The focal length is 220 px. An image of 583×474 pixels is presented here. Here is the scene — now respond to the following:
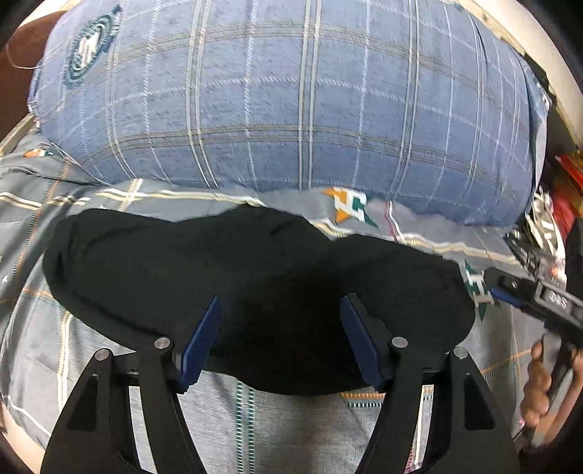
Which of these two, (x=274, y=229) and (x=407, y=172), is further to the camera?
(x=407, y=172)

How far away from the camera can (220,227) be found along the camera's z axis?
0.721 ft

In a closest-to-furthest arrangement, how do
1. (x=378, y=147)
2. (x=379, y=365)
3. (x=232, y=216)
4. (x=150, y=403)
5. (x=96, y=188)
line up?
(x=150, y=403) < (x=379, y=365) < (x=232, y=216) < (x=378, y=147) < (x=96, y=188)

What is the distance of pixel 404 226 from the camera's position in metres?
0.306

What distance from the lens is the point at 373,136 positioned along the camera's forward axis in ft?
0.906

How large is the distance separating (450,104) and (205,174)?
0.415 meters

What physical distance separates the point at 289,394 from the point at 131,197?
346 mm

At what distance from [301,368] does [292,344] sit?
22 mm

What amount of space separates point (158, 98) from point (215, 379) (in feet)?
1.166

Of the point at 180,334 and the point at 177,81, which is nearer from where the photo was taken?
the point at 180,334

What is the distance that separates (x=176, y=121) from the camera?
265 millimetres

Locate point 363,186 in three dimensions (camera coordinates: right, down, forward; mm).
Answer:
(131, -83, 333)

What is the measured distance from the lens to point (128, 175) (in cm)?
31.8

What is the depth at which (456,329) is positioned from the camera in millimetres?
167

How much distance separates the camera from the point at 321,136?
0.282 meters

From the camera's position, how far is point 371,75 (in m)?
0.228

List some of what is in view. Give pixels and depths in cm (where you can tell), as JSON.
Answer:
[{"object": "blue pillow", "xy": [292, 91], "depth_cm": 24.8}, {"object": "bed", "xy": [44, 321]}, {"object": "black pants", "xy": [237, 277]}]

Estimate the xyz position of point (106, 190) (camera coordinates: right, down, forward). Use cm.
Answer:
(-31.9, -8.9, 31.2)
